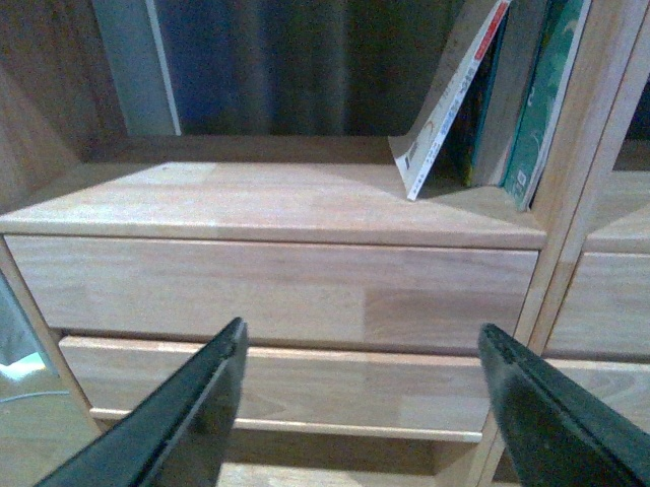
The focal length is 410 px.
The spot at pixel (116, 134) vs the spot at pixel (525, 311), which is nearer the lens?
The spot at pixel (525, 311)
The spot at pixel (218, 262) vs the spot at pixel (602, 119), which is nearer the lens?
The spot at pixel (602, 119)
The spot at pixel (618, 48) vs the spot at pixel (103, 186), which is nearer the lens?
The spot at pixel (618, 48)
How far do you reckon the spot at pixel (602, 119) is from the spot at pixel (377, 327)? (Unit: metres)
Roughly 0.286 metres
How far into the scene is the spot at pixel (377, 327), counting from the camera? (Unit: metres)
Roughly 0.458 metres
